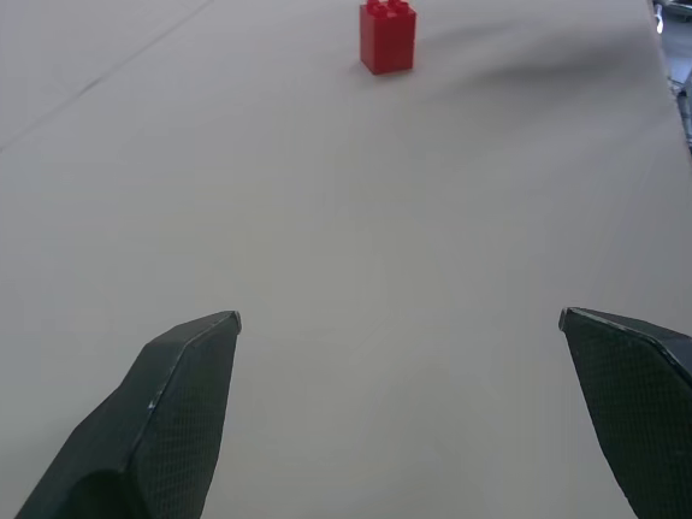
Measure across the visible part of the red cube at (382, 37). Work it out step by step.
True size ~ 3.8 cm
Edges: (360, 37), (414, 37)
Size in the image = 414 - 360 = 54 px
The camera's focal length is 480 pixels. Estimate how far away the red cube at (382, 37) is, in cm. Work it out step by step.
Depth = focal length * true size / size in the image = 480 * 3.8 / 54 = 33.8 cm
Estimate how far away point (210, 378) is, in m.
0.081
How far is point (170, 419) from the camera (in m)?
0.065
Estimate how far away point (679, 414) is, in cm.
6.6
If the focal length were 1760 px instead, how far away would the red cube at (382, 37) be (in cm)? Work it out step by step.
Depth = focal length * true size / size in the image = 1760 * 3.8 / 54 = 123.9 cm
